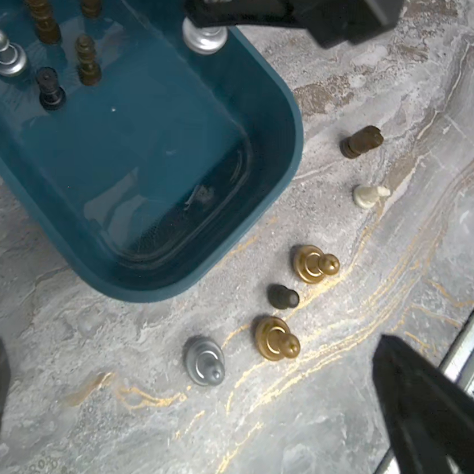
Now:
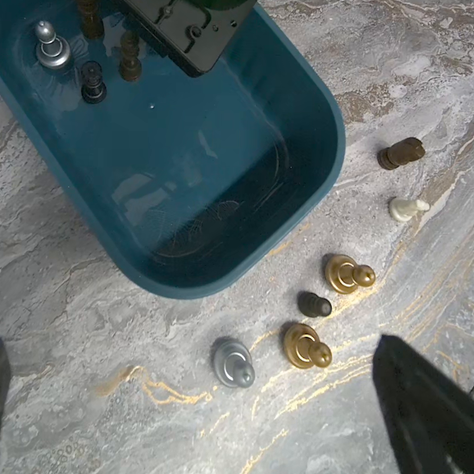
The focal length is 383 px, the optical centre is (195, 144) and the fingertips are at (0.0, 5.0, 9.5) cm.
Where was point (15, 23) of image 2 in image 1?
out of view
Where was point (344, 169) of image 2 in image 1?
[307, 160]
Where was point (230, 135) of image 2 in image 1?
[193, 133]
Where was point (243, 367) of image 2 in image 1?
[213, 365]
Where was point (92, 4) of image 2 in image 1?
[45, 8]
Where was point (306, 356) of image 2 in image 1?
[276, 348]
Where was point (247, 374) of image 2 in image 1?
[217, 372]
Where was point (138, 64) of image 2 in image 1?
[96, 67]
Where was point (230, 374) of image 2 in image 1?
[201, 373]
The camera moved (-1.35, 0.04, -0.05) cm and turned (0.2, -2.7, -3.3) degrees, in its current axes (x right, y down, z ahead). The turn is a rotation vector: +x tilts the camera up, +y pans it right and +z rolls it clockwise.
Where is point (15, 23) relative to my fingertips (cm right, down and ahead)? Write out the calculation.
Match in image 1: out of view, so can't triangulate
Estimated depth ≈ 28.3 cm
Right of the camera ≈ -13.3 cm
Down from the camera ≈ -8.4 cm
Offset = (right, down, depth) - fingertips = (-13.3, -8.4, 28.3) - (0.0, 5.0, 9.5) = (-13.3, -13.4, 18.8) cm
Between the fingers? no
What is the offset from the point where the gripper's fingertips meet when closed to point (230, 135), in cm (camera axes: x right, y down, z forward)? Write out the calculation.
Match in image 1: (193, 133)
Lens distortion: small
With the camera's turn undone = (193, 133) rotated by (-0.2, 2.7, 3.3) degrees = (212, 135)
Disparity in x = 212 - 230 = -18 px
Pixels from centre = 212 - 195 = 17 px
Depth = (focal length · move right - pixels from centre · move ahead) / disparity = (383 · (-1.35) - 17 · (-0.05)) / (-18) = (-517.05 - (-0.85)) / (-18) = -516.2 / (-18) = 28.7 cm
Right of the camera = (x - centre x) · depth / focal length = (230 - 195) · 28.7 / 383 = 2.6 cm
Down from the camera = (y - centre y) · depth / focal length = (135 - 144) · 28.7 / 383 = -0.7 cm
Offset = (right, down, depth) - fingertips = (2.6, -0.7, 28.7) - (0.0, 5.0, 9.5) = (2.6, -5.7, 19.2) cm
Between the fingers? no
